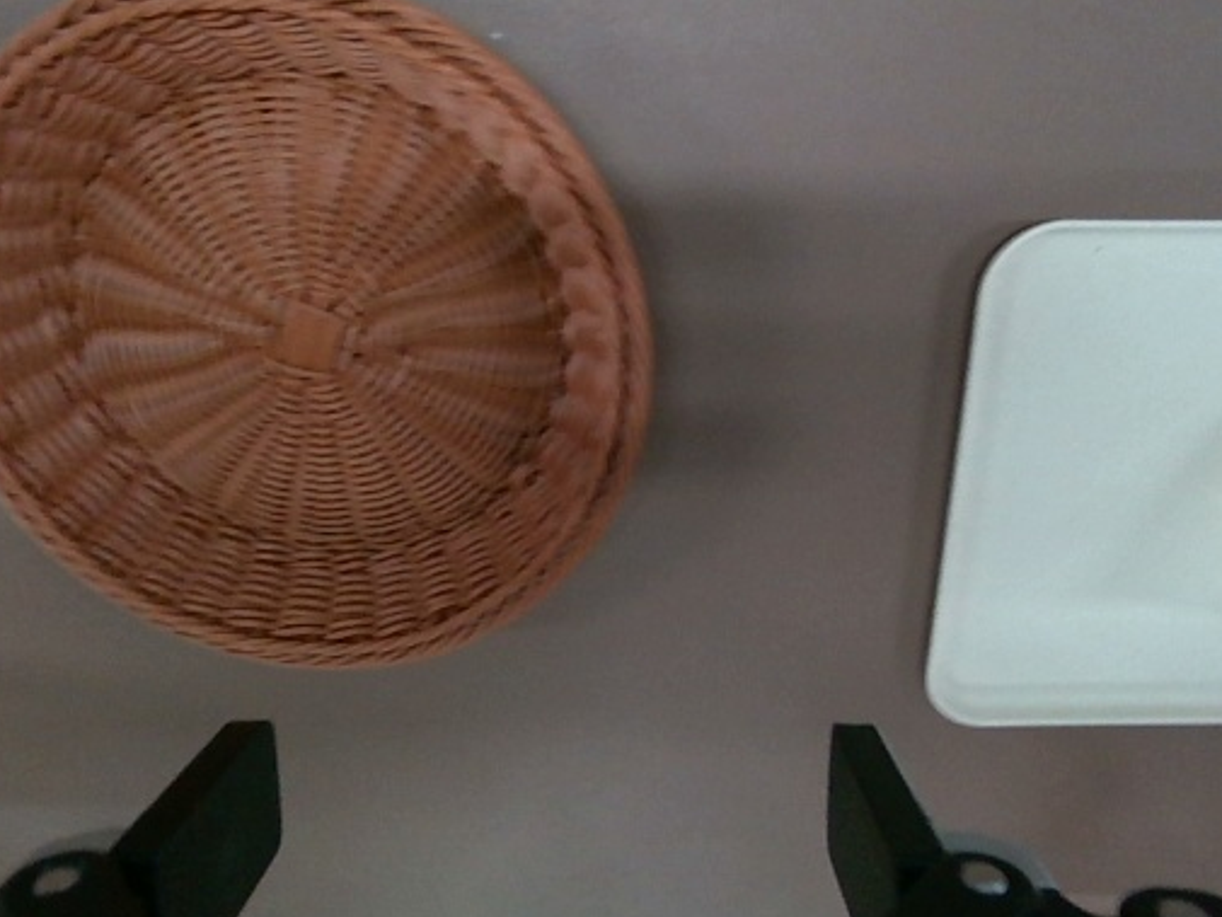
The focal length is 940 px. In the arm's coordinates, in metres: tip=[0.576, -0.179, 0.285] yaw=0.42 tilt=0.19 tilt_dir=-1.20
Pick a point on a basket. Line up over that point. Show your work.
Basket: pixel (281, 308)
Going straight down, the gripper lands at: (601, 363)
Error right in the image ≈ -0.141 m
Error up in the image ≈ 0.017 m
Image right, in the arm's axes = (cos(yaw), sin(yaw)) = (cos(0.42), sin(0.42)) = (0.913, 0.408)
Image up, in the arm's axes = (-sin(yaw), cos(yaw)) = (-0.408, 0.913)
Move = error right × image right + error up × image up = -0.141 × (0.913, 0.408) + 0.017 × (-0.408, 0.913) = (-0.136, -0.042) m
New position = tip + move = (0.576, -0.179) + (-0.136, -0.042) = (0.440, -0.221) m
Length of the move = √((-0.136)² + (-0.042)²) = 0.142 m
Already lined up (within 0.02 m)? 0.142 ≥ 0.02, so no
